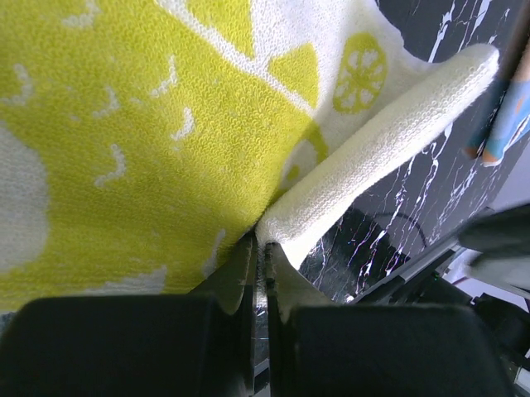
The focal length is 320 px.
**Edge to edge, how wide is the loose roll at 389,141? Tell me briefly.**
Close to 0.023 m.

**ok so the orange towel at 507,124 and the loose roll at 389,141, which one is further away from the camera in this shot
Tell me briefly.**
That's the orange towel.

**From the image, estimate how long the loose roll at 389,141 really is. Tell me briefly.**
My estimate is 0.113 m.

